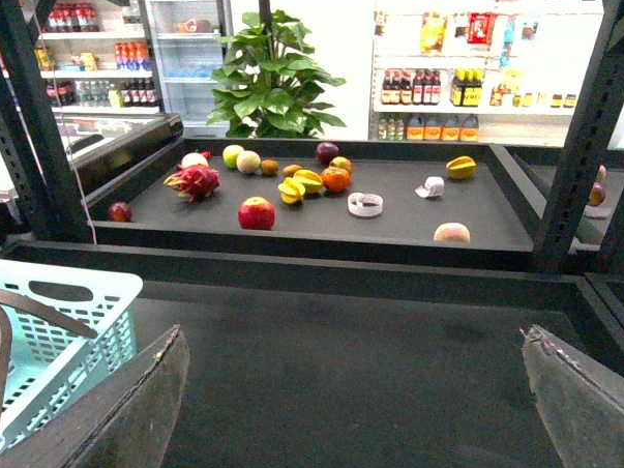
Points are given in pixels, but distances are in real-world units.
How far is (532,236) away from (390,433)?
66.6cm

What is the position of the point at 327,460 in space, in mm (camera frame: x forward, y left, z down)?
(530, -20, 296)

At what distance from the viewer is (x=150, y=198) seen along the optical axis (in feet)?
4.099

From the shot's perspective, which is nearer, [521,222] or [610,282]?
[610,282]

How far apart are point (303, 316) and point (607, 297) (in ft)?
1.749

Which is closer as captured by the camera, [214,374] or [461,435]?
[461,435]

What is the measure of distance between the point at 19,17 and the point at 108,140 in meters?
0.616

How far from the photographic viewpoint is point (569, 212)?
717 millimetres

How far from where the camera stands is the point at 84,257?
2.891 feet

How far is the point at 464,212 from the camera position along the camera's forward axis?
3.709ft

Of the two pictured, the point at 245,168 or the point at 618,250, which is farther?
the point at 245,168

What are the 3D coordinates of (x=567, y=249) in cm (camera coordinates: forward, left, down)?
(75.4, -47.2, 2.8)

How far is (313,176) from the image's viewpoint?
1266 millimetres

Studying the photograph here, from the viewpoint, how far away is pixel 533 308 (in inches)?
30.14

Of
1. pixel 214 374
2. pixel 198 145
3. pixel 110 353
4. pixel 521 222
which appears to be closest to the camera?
pixel 110 353

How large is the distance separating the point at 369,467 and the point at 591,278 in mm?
549

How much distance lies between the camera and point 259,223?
104.3 centimetres

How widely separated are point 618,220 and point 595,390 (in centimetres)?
84.5

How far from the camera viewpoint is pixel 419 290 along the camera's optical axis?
0.794m

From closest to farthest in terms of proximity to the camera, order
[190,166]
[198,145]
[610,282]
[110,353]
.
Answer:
[110,353] < [610,282] < [190,166] < [198,145]

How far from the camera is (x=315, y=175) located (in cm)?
127.3

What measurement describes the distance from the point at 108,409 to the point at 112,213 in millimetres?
1126

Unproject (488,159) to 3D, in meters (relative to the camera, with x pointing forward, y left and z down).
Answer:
(1.412, -0.607, -0.254)
